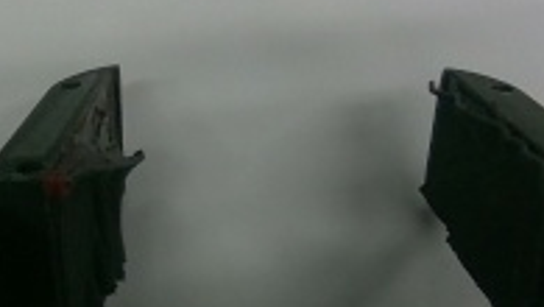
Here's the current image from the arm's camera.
From where this photo was taken, how far away is the spot at pixel 400,157? (in m)
0.141 m.
I'd like the distance from the camera to the spot at pixel 283,252. (in m)
0.137 m.
In this photo, does the spot at pixel 188,54 lie less than 0.3 m from the point the shot was taken from?
Yes.
The spot at pixel 400,274 — depth? (in m)
0.139 m.
How far into the scene is the spot at pixel 205,185, counting from the camera? (in m)
0.136 m.
